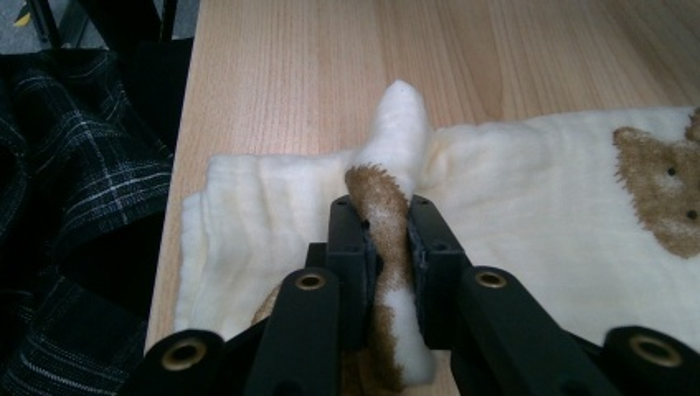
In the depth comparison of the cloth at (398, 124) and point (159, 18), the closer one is the cloth at (398, 124).
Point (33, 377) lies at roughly 14.6 centimeters from the camera.
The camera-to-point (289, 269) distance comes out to 11.3 centimeters.
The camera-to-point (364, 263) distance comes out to 7.5 centimeters.
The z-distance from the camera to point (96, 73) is 23.0 centimeters.
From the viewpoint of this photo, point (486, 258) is 11.0 centimeters away.
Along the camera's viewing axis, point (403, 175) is 9.5 centimeters out.
